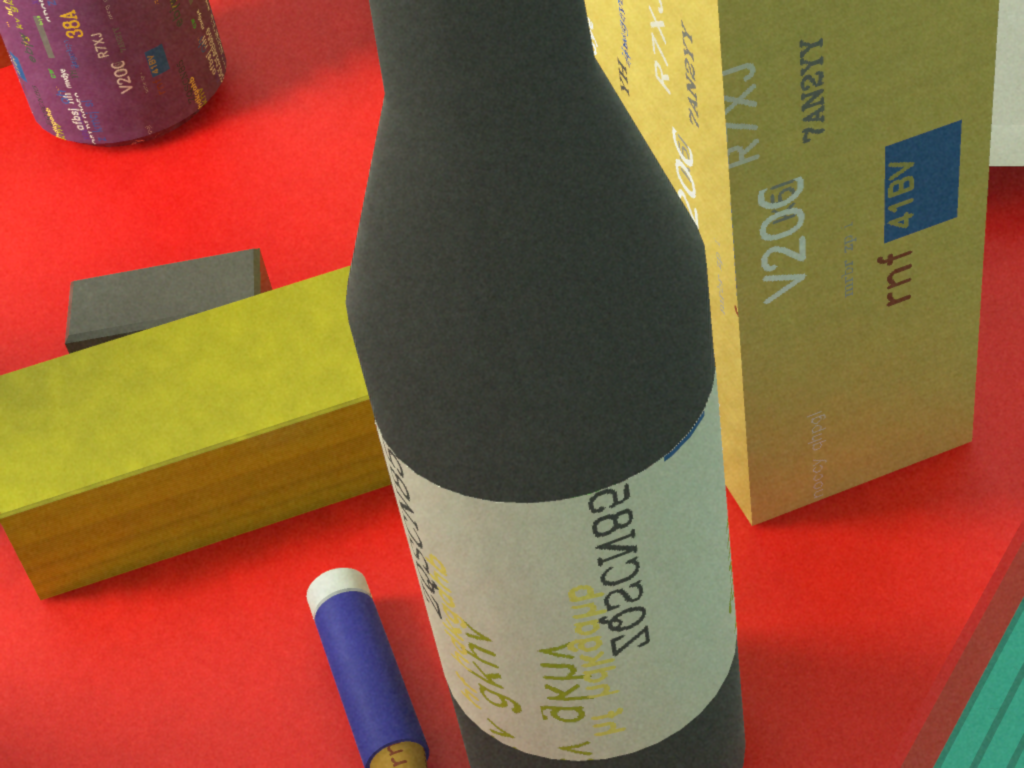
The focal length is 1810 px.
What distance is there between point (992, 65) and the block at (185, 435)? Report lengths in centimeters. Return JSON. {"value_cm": 20.4}
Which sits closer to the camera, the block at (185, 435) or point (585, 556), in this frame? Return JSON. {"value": "point (585, 556)"}
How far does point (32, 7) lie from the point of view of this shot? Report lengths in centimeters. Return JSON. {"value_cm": 53.7}
